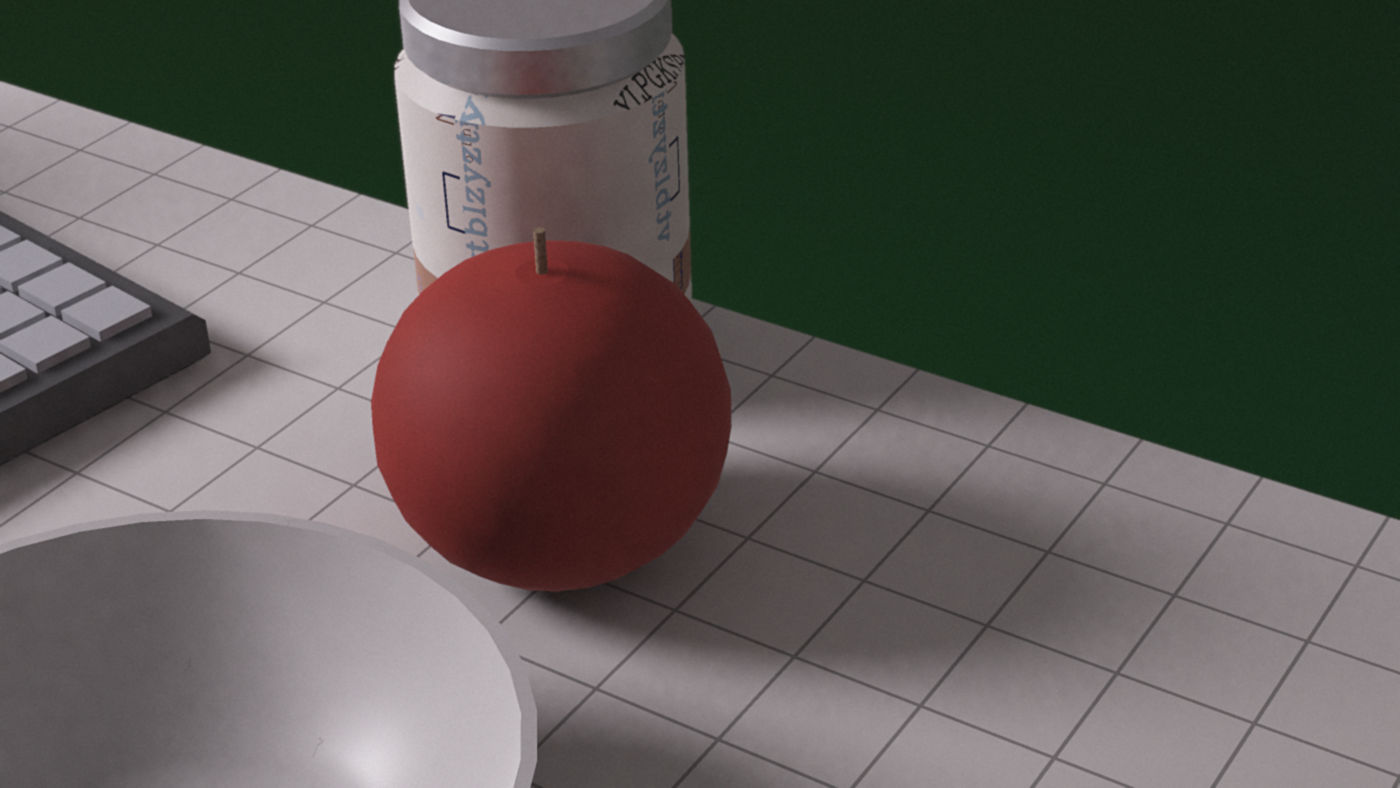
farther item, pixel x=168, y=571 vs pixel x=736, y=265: pixel x=736, y=265
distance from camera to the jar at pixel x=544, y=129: 21 inches
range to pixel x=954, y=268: 98 inches
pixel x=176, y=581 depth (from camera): 19 inches
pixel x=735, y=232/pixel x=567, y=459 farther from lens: pixel x=735, y=232
